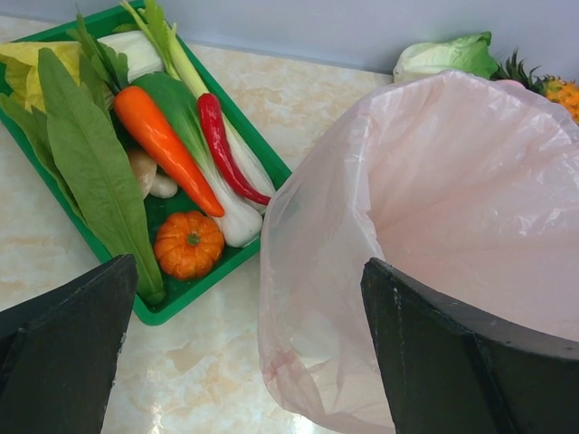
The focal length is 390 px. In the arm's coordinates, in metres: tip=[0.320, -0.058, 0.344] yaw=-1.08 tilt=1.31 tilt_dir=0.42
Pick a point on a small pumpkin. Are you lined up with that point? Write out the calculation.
Small pumpkin: pixel (189, 244)
Going straight down, the gripper lands at: (171, 352)
Gap right in the image ≈ 0.006 m
Gap up in the image ≈ 0.108 m
Image right, in the arm's axes = (cos(yaw), sin(yaw)) = (cos(-1.08), sin(-1.08)) = (0.471, -0.882)
Image up, in the arm's axes = (-sin(yaw), cos(yaw)) = (0.882, 0.471)
Move = gap right * image right + gap up * image up = 0.006 * (0.471, -0.882) + 0.108 * (0.882, 0.471) = (0.098, 0.046) m
New position = tip + move = (0.320, -0.058) + (0.098, 0.046) = (0.418, -0.012) m
Length of the move = sqrt(0.098^2 + 0.046^2) = 0.108 m
Lined up (within 0.02 m)? 0.108 >= 0.02, so no
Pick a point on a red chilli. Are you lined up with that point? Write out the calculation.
Red chilli: pixel (208, 104)
Going straight down, the gripper lands at: (171, 352)
Gap right in the image ≈ 0.012 m
Gap up in the image ≈ 0.265 m
Image right, in the arm's axes = (cos(yaw), sin(yaw)) = (cos(-1.08), sin(-1.08)) = (0.471, -0.882)
Image up, in the arm's axes = (-sin(yaw), cos(yaw)) = (0.882, 0.471)
Move = gap right * image right + gap up * image up = 0.012 * (0.471, -0.882) + 0.265 * (0.882, 0.471) = (0.239, 0.114) m
New position = tip + move = (0.320, -0.058) + (0.239, 0.114) = (0.559, 0.056) m
Length of the move = sqrt(0.239^2 + 0.114^2) = 0.265 m
Lined up (within 0.02 m)? 0.265 >= 0.02, so no
